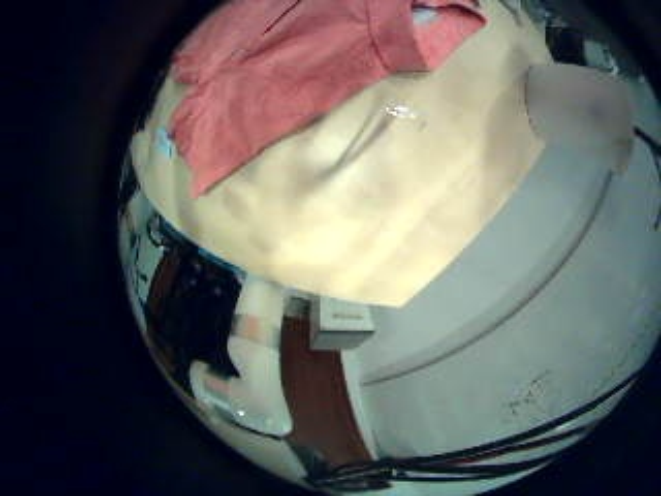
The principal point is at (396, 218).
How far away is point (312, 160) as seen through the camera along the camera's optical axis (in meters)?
0.159

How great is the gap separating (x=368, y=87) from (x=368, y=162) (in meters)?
0.086

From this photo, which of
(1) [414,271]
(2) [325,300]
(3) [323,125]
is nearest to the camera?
(3) [323,125]

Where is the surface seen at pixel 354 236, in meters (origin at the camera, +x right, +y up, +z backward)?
(-0.066, -0.028, -0.233)

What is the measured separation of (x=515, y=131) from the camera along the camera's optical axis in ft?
0.695

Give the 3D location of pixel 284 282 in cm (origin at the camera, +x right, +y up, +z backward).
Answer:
(-21.3, -12.0, -23.8)

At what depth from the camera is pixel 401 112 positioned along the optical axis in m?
0.159

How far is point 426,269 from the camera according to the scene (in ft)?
1.110

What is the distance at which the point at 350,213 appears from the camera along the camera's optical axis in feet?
0.688

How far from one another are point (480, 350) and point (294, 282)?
794mm

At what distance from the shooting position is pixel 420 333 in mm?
764

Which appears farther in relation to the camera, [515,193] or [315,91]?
[515,193]

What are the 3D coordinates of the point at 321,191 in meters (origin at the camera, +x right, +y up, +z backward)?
(-0.095, 0.034, -0.181)

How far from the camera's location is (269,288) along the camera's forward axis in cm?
22.3

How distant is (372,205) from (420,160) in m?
0.090

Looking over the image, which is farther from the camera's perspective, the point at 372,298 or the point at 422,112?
the point at 372,298

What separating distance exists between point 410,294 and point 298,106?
0.427 meters

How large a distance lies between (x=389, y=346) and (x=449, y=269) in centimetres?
69.5

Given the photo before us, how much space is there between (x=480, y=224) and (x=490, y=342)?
0.612m

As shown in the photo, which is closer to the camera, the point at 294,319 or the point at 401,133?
the point at 401,133

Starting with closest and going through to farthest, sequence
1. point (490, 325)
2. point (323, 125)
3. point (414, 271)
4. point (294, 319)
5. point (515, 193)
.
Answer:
point (323, 125), point (414, 271), point (490, 325), point (515, 193), point (294, 319)

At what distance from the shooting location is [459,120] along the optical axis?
0.181 m

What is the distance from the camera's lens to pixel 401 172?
200mm
